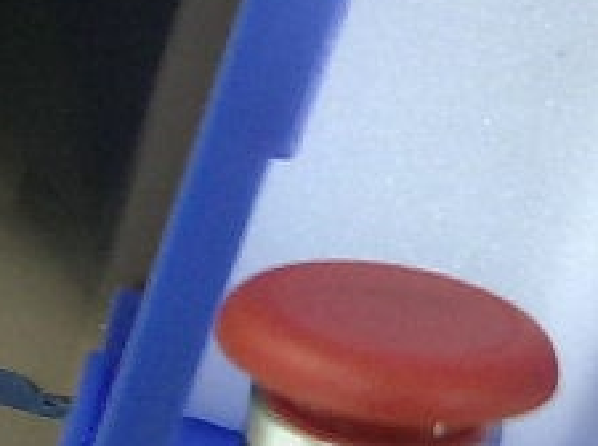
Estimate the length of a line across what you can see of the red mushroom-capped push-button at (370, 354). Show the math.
True size ≈ 4.2 cm
Edges: (217, 327), (554, 388)
Size in the image = √((554 - 217)² + (388 - 327)²) = 342 px
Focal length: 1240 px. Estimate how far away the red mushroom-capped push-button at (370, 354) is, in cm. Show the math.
Distance from the camera = focal length × true size / size in the image = 1240 × 4.2 / 342 = 15.2 cm
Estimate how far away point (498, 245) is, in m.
0.306
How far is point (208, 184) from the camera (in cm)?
19.1
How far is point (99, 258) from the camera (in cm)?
32.9
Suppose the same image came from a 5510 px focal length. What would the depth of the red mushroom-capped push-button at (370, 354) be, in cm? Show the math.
Distance from the camera = focal length × true size / size in the image = 5510 × 4.2 / 342 = 67.7 cm
